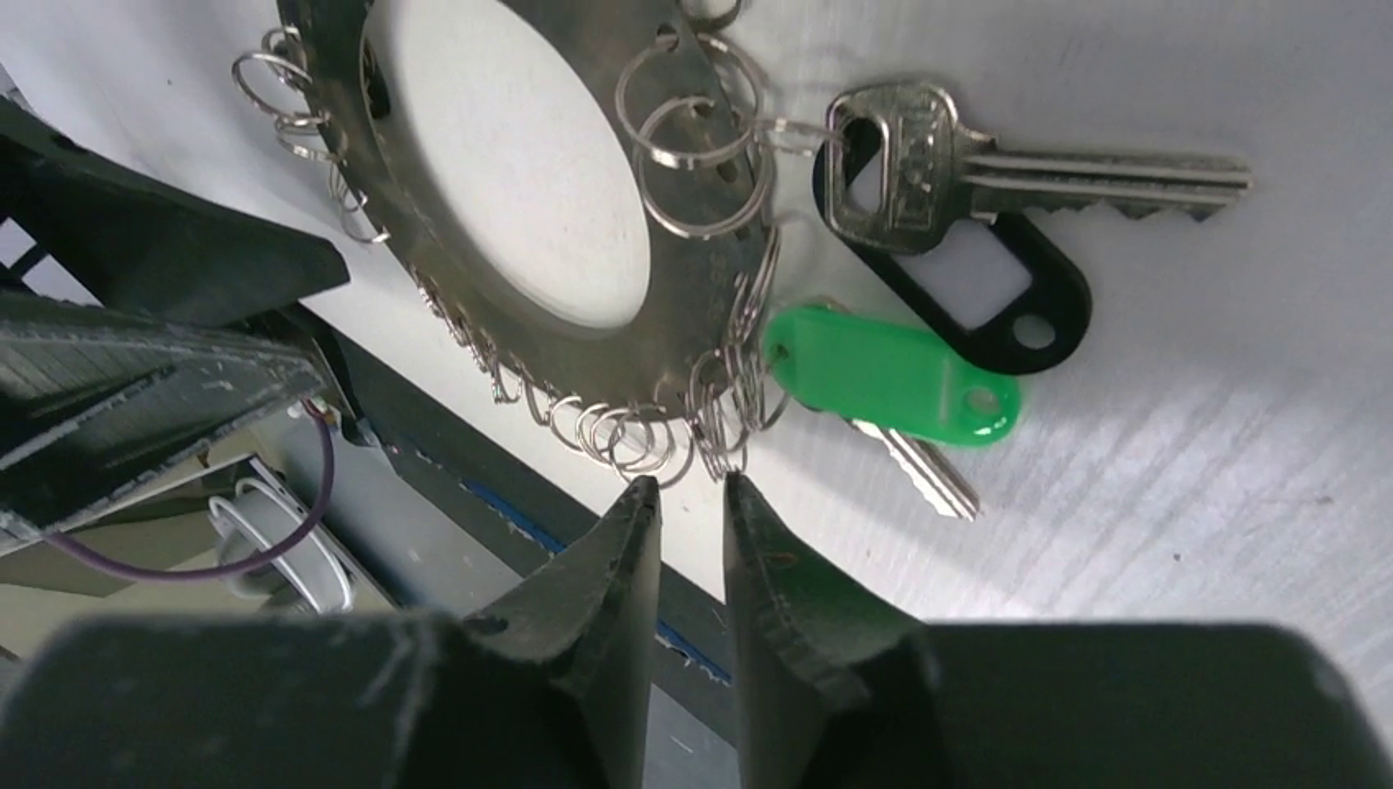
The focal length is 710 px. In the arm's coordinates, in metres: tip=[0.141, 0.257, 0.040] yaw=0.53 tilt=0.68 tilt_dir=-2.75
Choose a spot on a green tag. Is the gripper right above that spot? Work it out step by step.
Green tag: at (873, 370)
Spot straight below the gripper: (753, 424)
Gap right in the image ≈ 0.025 m
Gap up in the image ≈ 0.031 m
Image right, in the arm's axes = (cos(yaw), sin(yaw)) = (cos(0.53), sin(0.53)) = (0.863, 0.506)
Image up, in the arm's axes = (-sin(yaw), cos(yaw)) = (-0.506, 0.863)
Move = gap right × image right + gap up × image up = 0.025 × (0.863, 0.506) + 0.031 × (-0.506, 0.863) = (0.006, 0.039) m
New position = tip + move = (0.141, 0.257) + (0.006, 0.039) = (0.147, 0.296) m
Distance to move = √(0.006² + 0.039²) = 0.039 m
Lined up (within 0.02 m)? 0.039 ≥ 0.02, so no
